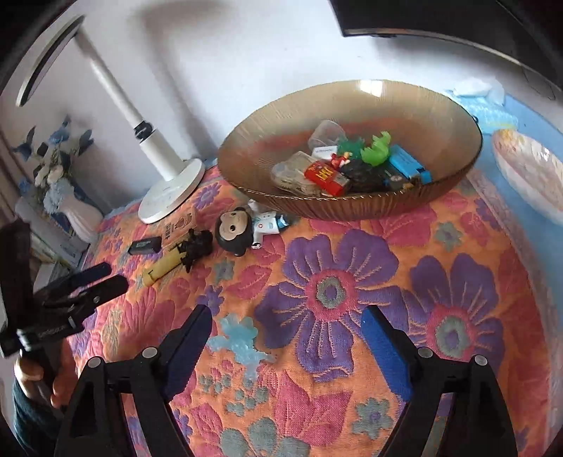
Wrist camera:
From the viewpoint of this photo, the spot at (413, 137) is 21 cm away.
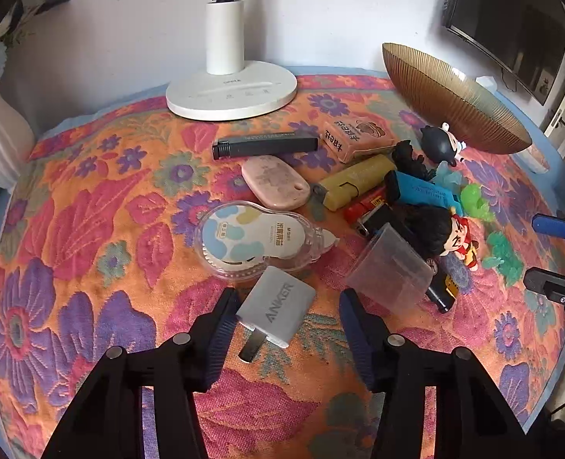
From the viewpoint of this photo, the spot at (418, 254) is 12 cm away.
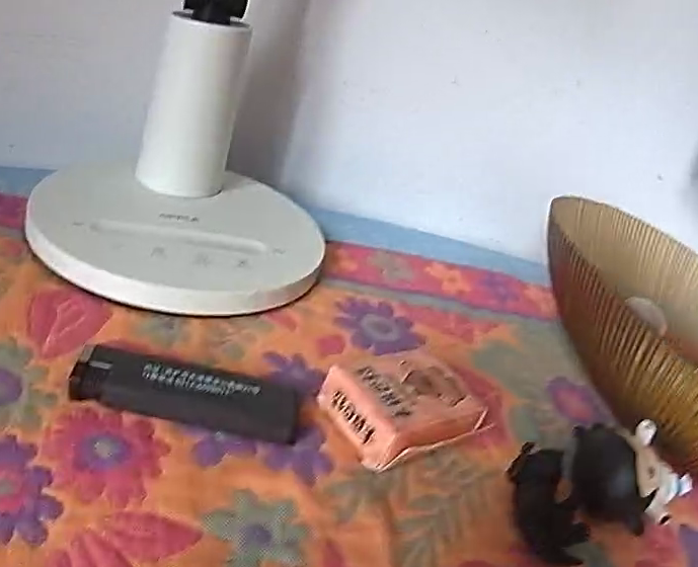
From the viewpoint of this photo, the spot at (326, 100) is 42 cm away.
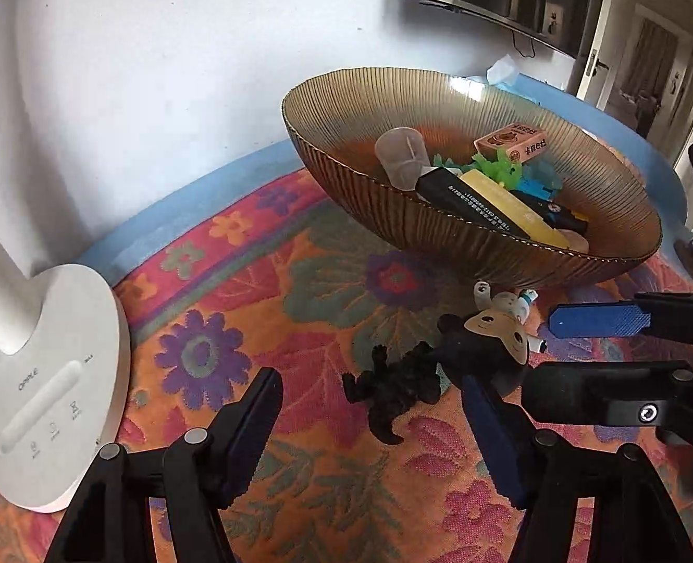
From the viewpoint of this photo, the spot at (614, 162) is 19 cm away.
